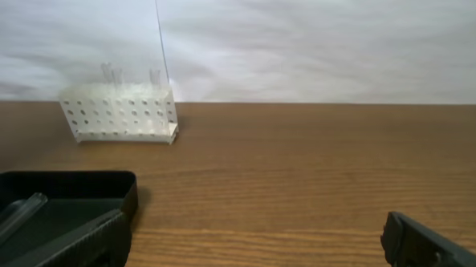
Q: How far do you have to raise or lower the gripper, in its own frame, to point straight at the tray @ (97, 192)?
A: The up/down move of the end effector in its own frame that lines it up with the tray @ (97, 192) is 0.15 metres down.
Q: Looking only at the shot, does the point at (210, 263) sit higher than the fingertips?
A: No.
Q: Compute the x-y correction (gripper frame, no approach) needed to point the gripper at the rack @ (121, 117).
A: Move 0.24 metres to the left and 0.10 metres down.
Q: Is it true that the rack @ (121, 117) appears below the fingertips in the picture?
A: No.
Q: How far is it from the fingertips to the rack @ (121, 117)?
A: 0.44 metres, roughly.
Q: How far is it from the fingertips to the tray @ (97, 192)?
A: 0.33 metres, roughly.
